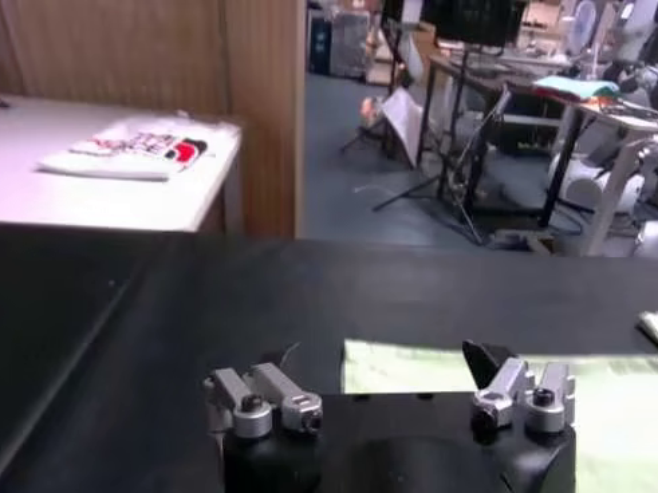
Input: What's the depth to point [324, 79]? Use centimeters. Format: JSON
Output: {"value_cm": 581.5}
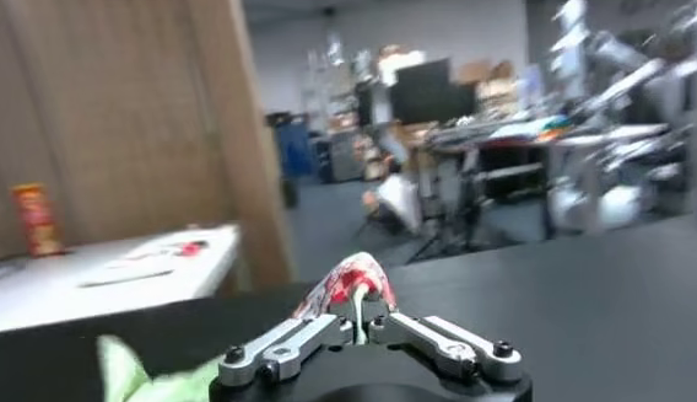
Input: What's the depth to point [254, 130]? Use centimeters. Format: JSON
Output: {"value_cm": 99.4}
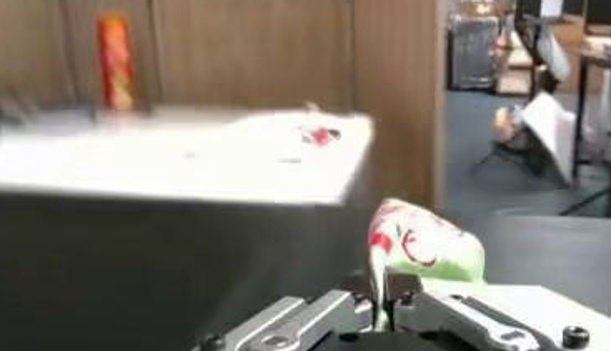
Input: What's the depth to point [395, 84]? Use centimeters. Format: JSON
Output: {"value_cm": 114.9}
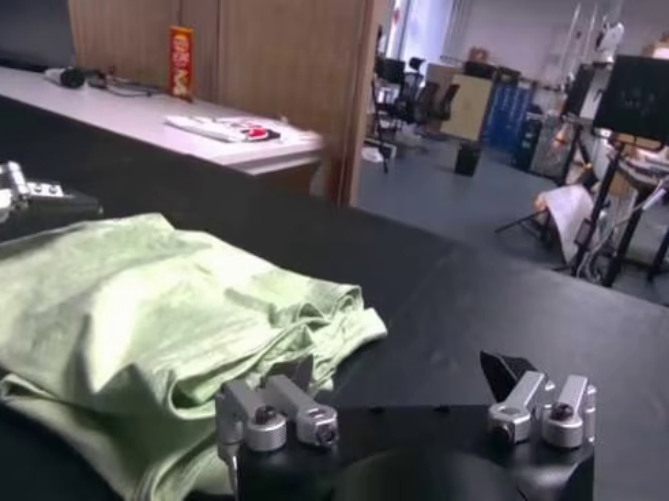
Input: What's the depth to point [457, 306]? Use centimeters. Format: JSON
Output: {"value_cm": 46.2}
